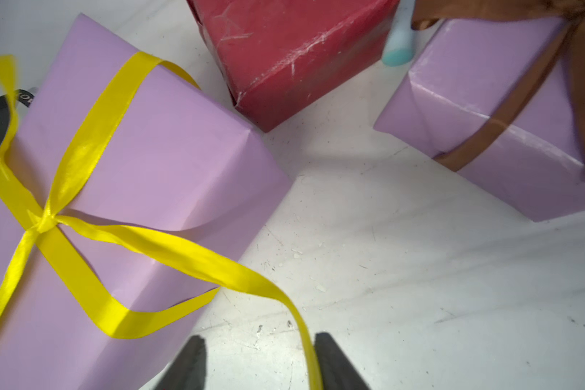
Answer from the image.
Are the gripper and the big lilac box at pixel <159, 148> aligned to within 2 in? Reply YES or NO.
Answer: NO
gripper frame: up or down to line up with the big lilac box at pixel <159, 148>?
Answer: up
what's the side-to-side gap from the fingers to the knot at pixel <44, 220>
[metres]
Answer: left 0.138
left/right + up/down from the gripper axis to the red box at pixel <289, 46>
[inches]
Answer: right 0.9, then up 4.3
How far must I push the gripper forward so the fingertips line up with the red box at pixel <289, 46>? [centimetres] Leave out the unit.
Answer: 15.9
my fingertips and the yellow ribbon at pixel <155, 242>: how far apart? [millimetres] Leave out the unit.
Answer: 78
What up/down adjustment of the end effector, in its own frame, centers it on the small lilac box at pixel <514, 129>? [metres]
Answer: up 0.064
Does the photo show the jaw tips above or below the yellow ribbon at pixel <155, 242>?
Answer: below
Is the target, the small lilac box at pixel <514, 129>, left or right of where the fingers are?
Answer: right
